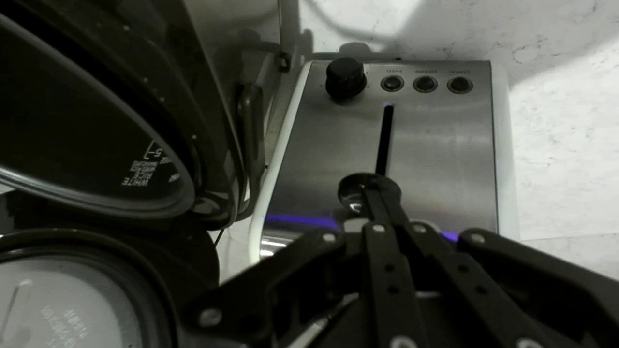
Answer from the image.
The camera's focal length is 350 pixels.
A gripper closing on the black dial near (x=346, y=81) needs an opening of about 28 millimeters.
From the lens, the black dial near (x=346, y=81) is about 247 millimeters away.
